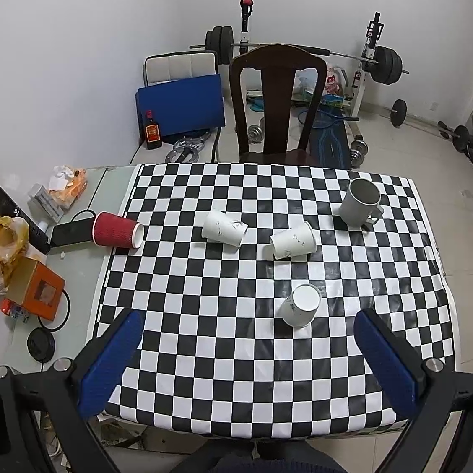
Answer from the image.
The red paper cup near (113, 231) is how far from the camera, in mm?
Approximately 548mm.

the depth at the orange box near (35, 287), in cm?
Approximately 44cm.

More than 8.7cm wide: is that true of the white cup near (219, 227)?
No.

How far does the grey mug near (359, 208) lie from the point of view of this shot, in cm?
Approximately 57cm.

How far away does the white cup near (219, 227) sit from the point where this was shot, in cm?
Approximately 56cm.

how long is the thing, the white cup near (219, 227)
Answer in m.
Approximately 0.09m.

